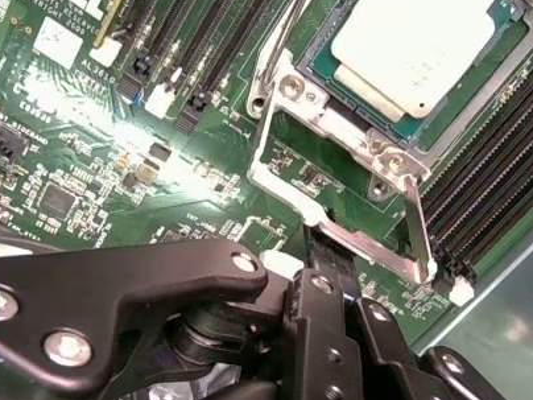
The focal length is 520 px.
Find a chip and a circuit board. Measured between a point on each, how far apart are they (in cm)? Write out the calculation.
Chip: at (58, 202), depth ≈ 20.1 cm
Circuit board: at (104, 172), depth ≈ 19.6 cm
Offset in the image plane ≈ 2.2 cm
Depth offset = 20.1 - 19.6 = 0.5 cm
Distance = √(offset in the image plane² + depth offset²) = √(2.2² + 0.5²) = 2.3 cm
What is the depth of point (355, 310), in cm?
12.9
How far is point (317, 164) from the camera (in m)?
0.197
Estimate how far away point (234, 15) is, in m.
0.168
